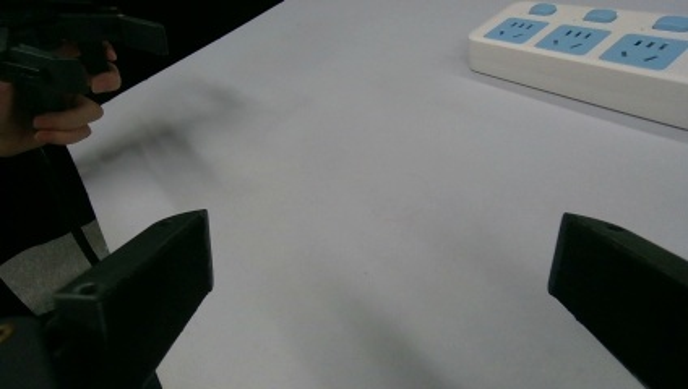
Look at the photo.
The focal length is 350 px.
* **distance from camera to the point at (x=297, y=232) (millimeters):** 231
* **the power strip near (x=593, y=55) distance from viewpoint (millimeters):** 218
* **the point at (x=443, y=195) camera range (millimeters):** 216
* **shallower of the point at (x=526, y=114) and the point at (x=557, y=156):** point at (x=557, y=156)
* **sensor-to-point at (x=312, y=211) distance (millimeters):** 241
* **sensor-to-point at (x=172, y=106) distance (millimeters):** 428
